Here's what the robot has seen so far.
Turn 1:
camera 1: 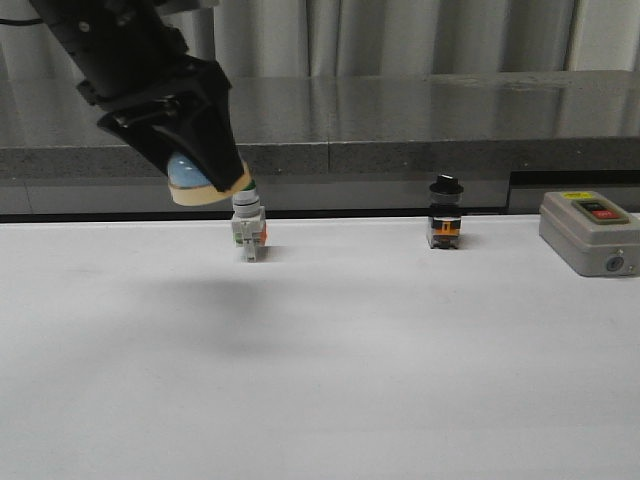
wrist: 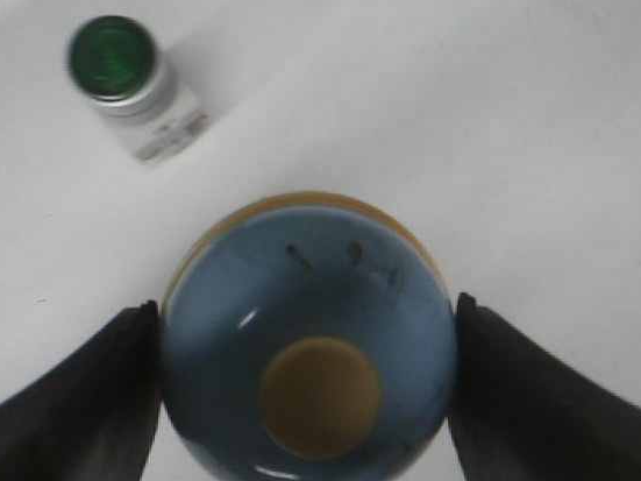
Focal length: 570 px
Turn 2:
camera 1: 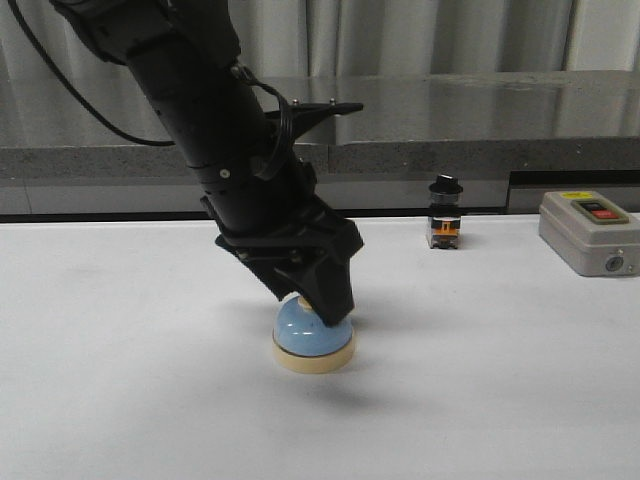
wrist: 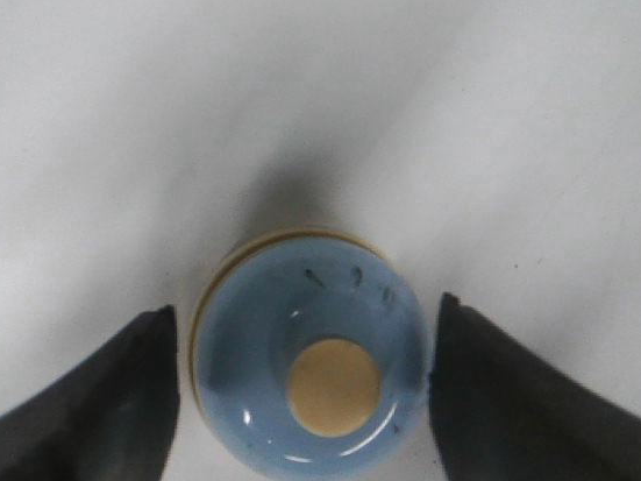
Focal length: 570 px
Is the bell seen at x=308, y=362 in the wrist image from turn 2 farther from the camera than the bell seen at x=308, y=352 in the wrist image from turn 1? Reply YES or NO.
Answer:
YES
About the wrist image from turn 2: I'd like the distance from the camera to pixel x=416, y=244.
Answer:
about 0.16 m
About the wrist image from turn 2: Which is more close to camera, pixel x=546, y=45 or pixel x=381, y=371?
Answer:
pixel x=381, y=371
